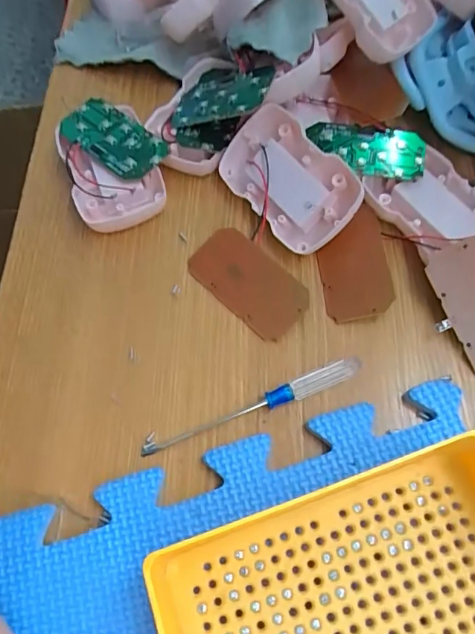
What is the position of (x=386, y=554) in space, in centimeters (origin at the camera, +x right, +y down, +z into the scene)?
(6.4, 10.2, 20.0)

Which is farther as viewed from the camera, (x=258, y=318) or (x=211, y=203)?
(x=211, y=203)

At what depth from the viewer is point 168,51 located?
344 mm

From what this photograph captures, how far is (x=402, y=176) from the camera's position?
29.3 centimetres

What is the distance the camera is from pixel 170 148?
1.009 feet

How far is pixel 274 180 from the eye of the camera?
287mm

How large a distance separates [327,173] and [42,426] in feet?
0.70

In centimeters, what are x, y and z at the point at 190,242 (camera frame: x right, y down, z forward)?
(-2.8, -4.6, 29.6)

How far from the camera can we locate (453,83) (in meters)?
0.31

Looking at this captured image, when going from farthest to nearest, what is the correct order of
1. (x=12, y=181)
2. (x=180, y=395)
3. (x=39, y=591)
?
1. (x=12, y=181)
2. (x=180, y=395)
3. (x=39, y=591)

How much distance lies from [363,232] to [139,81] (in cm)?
20.5

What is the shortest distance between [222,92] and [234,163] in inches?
1.74

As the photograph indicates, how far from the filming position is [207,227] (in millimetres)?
300

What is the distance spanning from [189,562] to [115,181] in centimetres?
21.8

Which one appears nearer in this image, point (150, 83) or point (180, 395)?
point (180, 395)

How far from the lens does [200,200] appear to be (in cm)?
31.3

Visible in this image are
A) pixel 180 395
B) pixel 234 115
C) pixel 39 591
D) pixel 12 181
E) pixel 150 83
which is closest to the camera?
pixel 39 591

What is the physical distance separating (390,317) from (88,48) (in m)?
0.30

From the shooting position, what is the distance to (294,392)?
247 mm

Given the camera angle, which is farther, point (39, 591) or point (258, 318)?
point (258, 318)

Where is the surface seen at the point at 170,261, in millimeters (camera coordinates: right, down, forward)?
(-41, -34, 291)

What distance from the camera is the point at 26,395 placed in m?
0.26

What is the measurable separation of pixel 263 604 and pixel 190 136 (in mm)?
265
